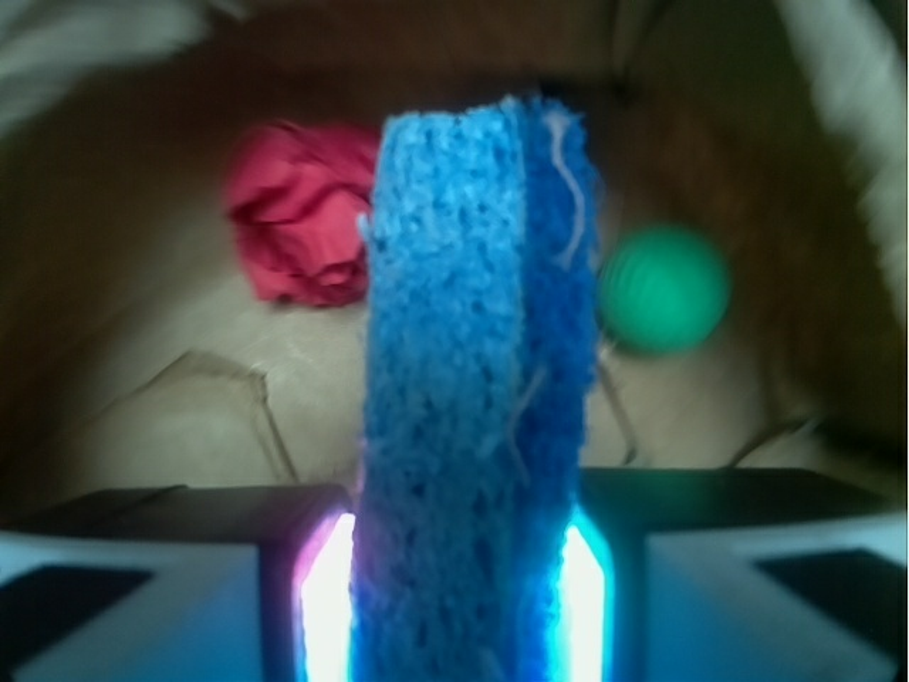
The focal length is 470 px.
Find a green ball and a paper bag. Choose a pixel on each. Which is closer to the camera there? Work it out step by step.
Green ball: pixel (663, 289), depth ≈ 13.7 cm
Paper bag: pixel (85, 58), depth ≈ 7.7 cm
Depths: 7.7 < 13.7
Closer to the camera: paper bag
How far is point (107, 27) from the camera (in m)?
0.075
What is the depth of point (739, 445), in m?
0.171
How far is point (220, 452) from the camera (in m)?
0.148
